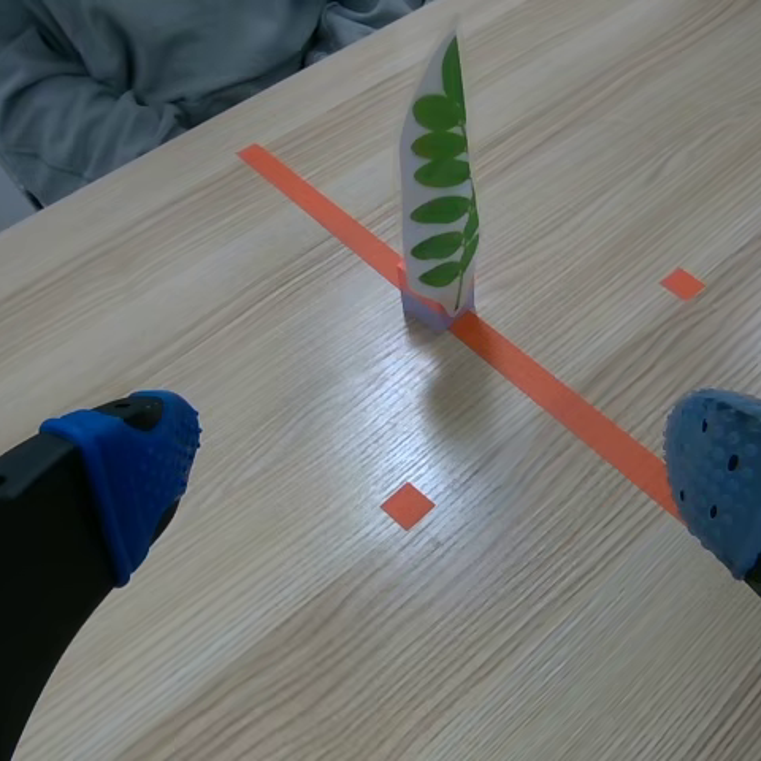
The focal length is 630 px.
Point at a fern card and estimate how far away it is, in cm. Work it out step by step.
Pixel: (438, 194)
Endpoints: (402, 176), (470, 173)
Span in the image = sqrt((470 - 402)**2 + (176 - 173)**2) = 68 px
Real span ~ 3.2 cm
Depth = focal length * real span / span in the image = 630 * 3.2 / 68 = 29.6 cm
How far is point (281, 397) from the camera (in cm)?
35.6
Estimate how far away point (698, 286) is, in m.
0.36
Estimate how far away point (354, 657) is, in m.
0.28
